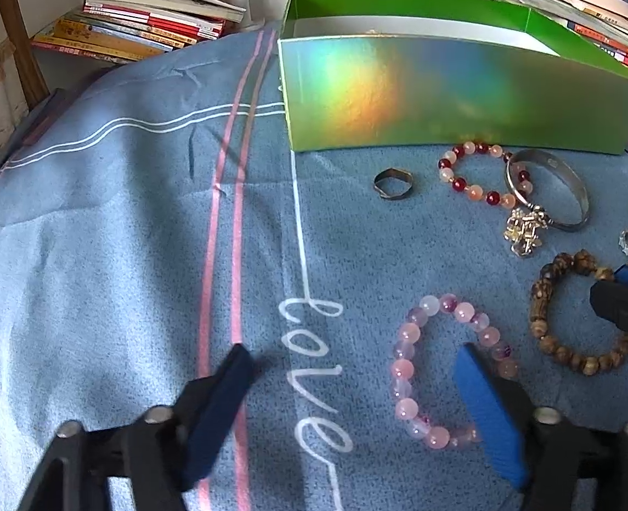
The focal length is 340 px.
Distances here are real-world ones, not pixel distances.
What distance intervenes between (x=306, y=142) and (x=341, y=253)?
0.262 feet

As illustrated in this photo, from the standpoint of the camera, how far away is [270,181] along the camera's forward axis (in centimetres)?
18.8

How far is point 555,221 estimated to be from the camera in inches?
5.81

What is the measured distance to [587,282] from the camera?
128 millimetres

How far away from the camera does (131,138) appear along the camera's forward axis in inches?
9.11

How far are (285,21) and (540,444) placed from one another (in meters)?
0.232

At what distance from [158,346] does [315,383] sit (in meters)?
0.070

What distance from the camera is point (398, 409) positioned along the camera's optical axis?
0.109m

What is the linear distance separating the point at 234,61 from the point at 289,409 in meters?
0.341

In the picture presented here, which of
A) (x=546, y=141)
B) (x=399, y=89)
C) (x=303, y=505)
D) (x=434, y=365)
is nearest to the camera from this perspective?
(x=303, y=505)

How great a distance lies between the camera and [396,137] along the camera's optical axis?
0.631ft

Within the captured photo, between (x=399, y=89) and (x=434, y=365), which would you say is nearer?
(x=434, y=365)

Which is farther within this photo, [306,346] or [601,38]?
[601,38]

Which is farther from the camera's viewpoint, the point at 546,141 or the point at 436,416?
the point at 546,141

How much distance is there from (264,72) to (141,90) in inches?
5.75

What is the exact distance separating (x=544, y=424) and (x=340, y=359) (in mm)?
78

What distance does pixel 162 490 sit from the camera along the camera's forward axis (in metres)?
0.048

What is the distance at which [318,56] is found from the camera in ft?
0.490

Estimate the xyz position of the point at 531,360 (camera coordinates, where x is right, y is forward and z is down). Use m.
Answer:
(0.088, 0.112, 0.043)

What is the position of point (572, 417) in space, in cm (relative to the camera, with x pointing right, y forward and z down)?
(10.1, 9.3, 6.5)

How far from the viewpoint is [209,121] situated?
0.783ft

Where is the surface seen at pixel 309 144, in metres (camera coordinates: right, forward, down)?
(-0.004, 0.195, -0.066)

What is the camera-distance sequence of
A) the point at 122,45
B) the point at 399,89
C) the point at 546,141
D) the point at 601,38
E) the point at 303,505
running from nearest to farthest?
1. the point at 303,505
2. the point at 399,89
3. the point at 546,141
4. the point at 601,38
5. the point at 122,45
